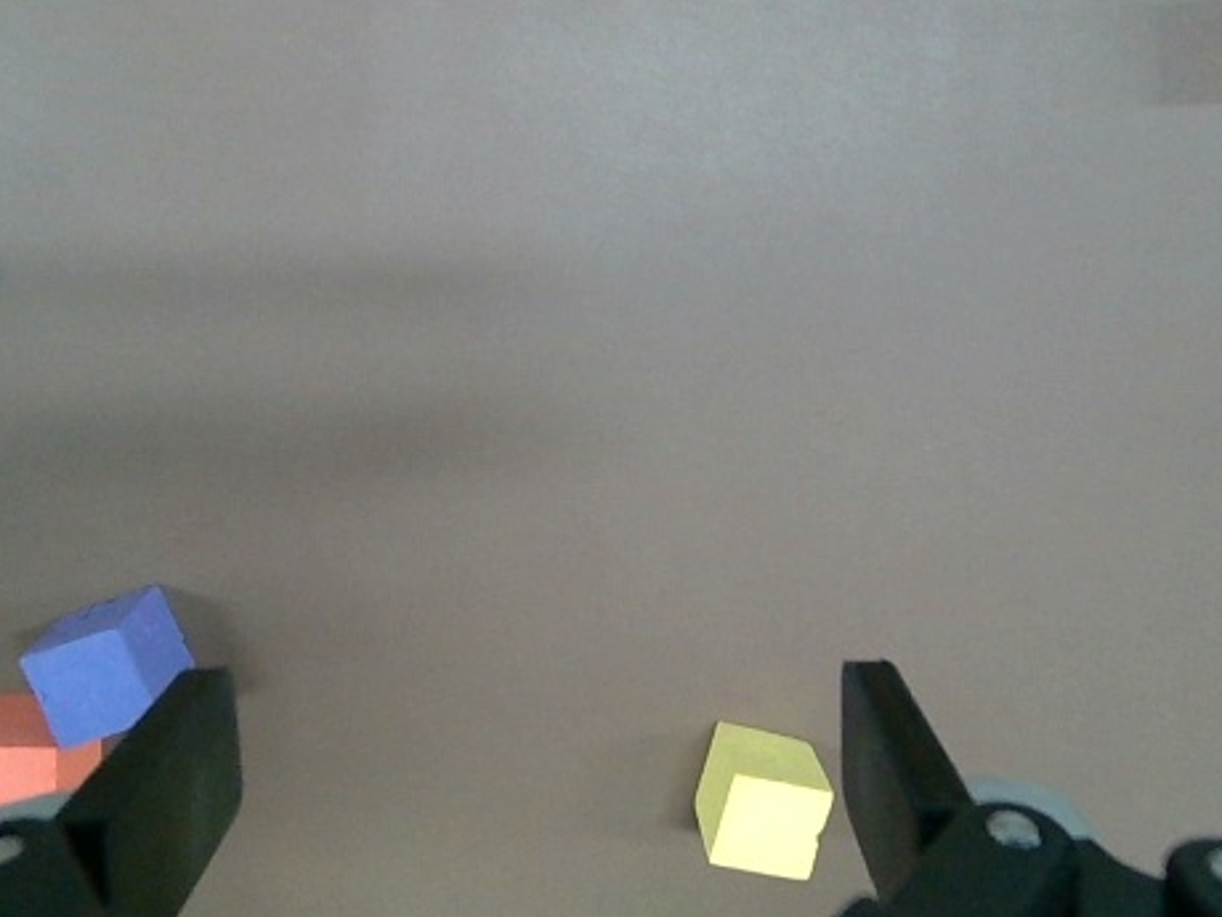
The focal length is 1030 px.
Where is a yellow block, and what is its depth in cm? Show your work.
Location: (763, 801)
Edges: (746, 871), (779, 734)
Size in pixels = √((779 - 746)² + (871 - 734)²) = 141 px
True size ≈ 8.0 cm
Distance from the camera = focal length · true size / size in pixels = 1030 · 8.0 / 141 = 58.4 cm
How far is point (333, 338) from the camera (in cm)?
60.0
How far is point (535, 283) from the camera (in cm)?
60.3
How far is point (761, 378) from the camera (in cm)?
61.9
